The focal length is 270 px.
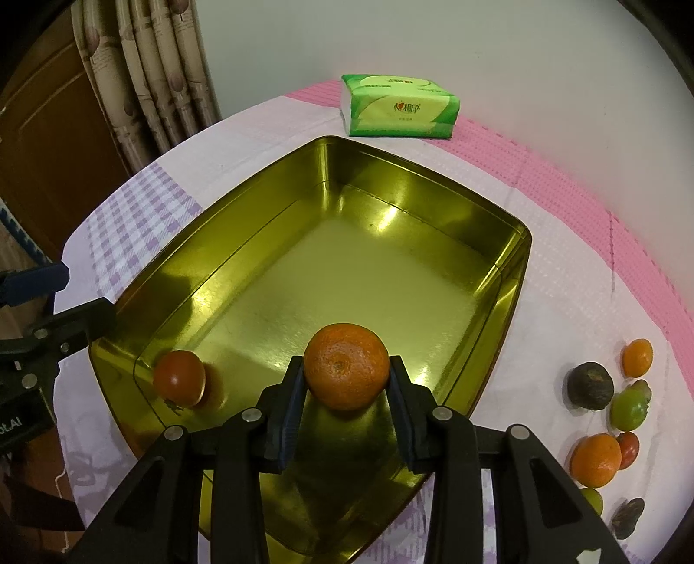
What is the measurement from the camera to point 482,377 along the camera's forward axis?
0.10 meters

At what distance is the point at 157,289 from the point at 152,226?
0.400 feet

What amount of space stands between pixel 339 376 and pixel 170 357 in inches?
3.77

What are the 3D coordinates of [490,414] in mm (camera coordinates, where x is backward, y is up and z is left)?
(-129, -71, -86)

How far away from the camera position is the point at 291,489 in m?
0.11

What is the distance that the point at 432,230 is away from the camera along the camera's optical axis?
0.20 metres

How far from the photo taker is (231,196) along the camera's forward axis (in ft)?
0.50

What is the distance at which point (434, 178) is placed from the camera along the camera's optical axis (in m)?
0.16

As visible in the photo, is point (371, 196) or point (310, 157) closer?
point (310, 157)

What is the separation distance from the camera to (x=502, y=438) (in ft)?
0.22

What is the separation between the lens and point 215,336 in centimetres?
15.4

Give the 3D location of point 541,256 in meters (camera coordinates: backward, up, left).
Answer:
(-0.188, 0.033, -0.174)

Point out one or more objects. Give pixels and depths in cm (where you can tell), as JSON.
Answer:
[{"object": "shiny gold metal tin", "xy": [498, 299]}, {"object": "whole mandarin", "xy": [345, 365], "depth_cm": 9.8}, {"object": "green tissue pack", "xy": [401, 106], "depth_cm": 24.1}, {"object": "smaller red-orange fruit", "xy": [178, 376], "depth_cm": 11.7}, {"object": "dark brown fruit", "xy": [590, 385]}]

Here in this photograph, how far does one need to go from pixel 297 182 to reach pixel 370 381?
164 mm

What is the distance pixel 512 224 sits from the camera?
143 millimetres

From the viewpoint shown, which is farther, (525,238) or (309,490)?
(525,238)

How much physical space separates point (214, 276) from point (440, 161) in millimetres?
252
